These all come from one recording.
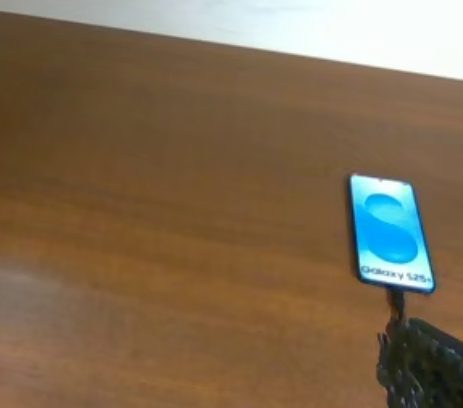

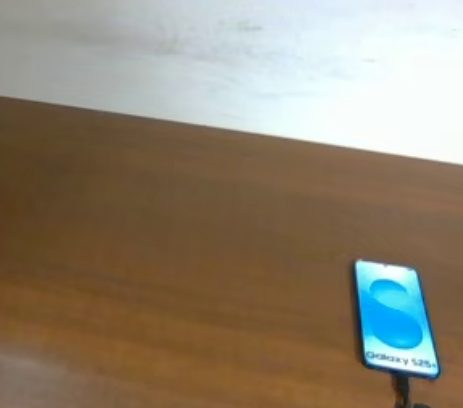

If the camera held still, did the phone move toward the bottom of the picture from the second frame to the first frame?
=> No
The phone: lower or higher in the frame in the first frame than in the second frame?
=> Higher
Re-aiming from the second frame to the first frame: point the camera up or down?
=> Down
